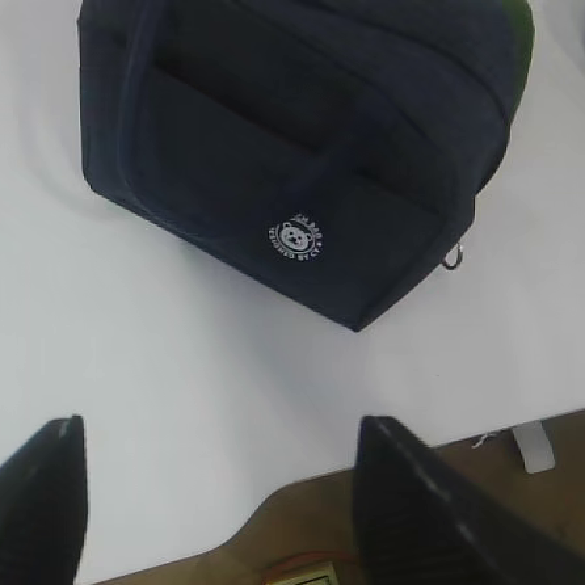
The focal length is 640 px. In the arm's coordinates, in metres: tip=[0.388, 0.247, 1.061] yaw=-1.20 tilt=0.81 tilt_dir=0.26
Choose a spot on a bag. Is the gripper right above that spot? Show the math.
Bag: pixel (299, 146)
Spot straight below the gripper: (151, 559)
Error right in the picture ~ 0.061 m
Error up in the picture ~ 0.195 m
Picture right, in the arm's axes = (cos(yaw), sin(yaw)) = (cos(-1.20), sin(-1.20)) = (0.362, -0.932)
Picture up, in the arm's axes = (-sin(yaw), cos(yaw)) = (0.932, 0.362)
Move = error right * picture right + error up * picture up = 0.061 * (0.362, -0.932) + 0.195 * (0.932, 0.362) = (0.204, 0.014) m
Goal = tip + move = (0.388, 0.247) + (0.204, 0.014) = (0.592, 0.261) m
Length of the move = sqrt(0.204**2 + 0.014**2) = 0.204 m
Lined up (within 0.02 m)? 0.204 >= 0.02, so no
